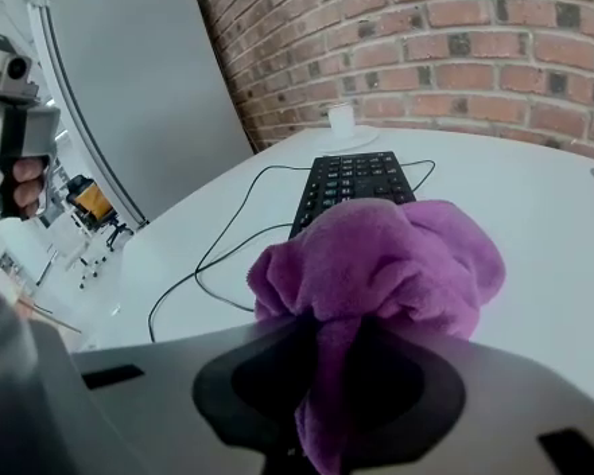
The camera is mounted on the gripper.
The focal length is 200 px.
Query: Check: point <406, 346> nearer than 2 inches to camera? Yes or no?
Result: no
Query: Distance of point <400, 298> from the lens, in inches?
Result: It's about 3.6 inches away.
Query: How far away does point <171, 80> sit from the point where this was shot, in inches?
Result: I'd estimate 20.6 inches.
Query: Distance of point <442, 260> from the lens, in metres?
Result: Roughly 0.098 metres.
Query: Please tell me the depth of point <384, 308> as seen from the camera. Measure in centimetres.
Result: I'd say 9.2 centimetres.
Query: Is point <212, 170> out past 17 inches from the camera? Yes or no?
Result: yes
